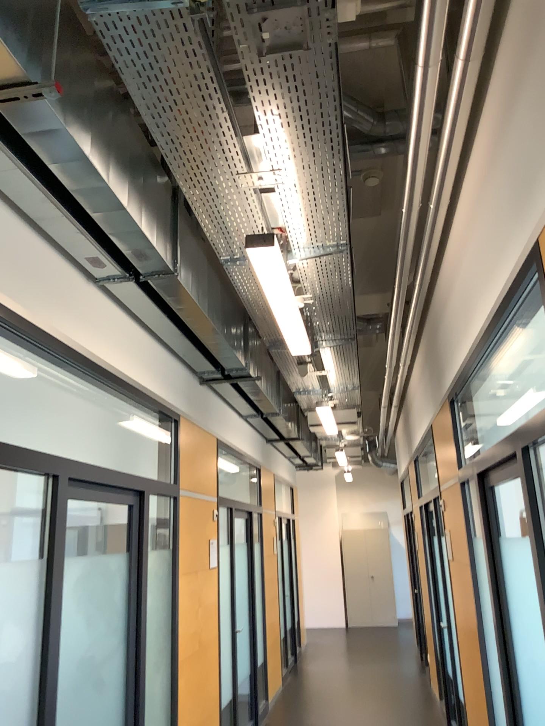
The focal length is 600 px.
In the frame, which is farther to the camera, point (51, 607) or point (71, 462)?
point (71, 462)

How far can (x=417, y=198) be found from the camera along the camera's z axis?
297 cm

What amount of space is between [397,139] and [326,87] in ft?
5.03

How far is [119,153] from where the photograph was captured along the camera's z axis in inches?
88.0

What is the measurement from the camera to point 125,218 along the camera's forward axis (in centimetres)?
238

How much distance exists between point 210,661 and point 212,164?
348cm

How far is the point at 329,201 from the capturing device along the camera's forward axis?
9.06ft

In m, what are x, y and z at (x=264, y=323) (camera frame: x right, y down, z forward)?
(-0.05, -0.24, 4.46)

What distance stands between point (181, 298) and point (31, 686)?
190 centimetres

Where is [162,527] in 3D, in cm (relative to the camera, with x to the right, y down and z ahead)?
(-63, 100, 349)

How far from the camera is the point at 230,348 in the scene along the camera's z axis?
4852mm

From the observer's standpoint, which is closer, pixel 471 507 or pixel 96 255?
pixel 96 255

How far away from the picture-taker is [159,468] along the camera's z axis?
4090mm

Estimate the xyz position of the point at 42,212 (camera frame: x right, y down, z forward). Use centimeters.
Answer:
(-93, -58, 244)

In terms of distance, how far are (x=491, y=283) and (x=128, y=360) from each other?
189 centimetres

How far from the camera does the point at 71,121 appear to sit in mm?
1851

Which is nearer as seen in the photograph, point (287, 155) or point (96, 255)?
point (287, 155)

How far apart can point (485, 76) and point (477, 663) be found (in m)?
3.40

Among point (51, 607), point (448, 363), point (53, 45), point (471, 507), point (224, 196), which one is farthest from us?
point (471, 507)

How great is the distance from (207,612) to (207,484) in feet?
2.94

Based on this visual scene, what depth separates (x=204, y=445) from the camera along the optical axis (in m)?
4.68

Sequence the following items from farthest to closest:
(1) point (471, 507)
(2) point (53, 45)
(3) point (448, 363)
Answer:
(1) point (471, 507) → (3) point (448, 363) → (2) point (53, 45)

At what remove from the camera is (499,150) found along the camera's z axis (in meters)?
2.10
